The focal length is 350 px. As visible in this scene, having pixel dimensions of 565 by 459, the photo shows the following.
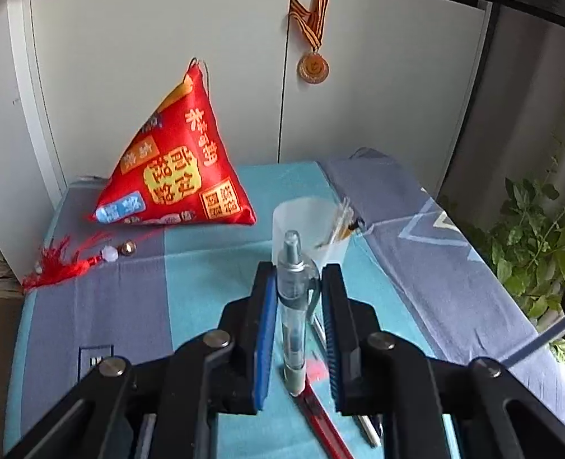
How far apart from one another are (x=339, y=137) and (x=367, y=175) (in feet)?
0.92

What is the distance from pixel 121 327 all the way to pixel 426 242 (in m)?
0.39

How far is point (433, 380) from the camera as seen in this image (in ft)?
0.22

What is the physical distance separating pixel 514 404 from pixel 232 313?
8.0cm

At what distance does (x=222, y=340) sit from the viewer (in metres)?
0.08

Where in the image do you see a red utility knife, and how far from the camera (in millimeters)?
(327, 431), 255 millimeters

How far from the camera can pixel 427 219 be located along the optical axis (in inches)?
18.72

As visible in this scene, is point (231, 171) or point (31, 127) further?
point (31, 127)

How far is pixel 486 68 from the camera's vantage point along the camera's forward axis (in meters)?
0.77

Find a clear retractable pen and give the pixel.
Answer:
(294,314)

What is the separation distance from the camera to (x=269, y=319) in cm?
9.8

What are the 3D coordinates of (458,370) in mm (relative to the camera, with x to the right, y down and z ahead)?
(42, 36, 71)

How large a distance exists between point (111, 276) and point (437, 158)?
0.91 meters

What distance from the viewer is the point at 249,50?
1.991 ft

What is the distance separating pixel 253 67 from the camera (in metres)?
0.64

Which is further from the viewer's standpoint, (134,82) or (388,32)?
(388,32)

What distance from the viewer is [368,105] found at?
0.76m

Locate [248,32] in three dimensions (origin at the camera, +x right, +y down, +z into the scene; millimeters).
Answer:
(-71, -375, 581)
